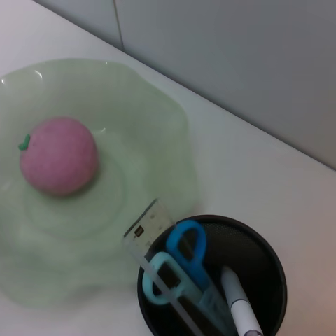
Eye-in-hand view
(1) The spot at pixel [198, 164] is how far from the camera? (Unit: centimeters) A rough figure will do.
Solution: Depth: 39 centimeters.
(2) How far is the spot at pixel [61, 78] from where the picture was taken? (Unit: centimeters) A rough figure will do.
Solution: 39 centimeters from the camera.
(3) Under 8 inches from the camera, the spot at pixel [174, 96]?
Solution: nope
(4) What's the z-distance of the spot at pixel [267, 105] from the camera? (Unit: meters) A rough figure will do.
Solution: 0.38 meters from the camera.
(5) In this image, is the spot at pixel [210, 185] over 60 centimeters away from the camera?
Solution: nope
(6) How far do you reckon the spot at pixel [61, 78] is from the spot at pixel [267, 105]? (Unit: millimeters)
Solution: 187 millimeters
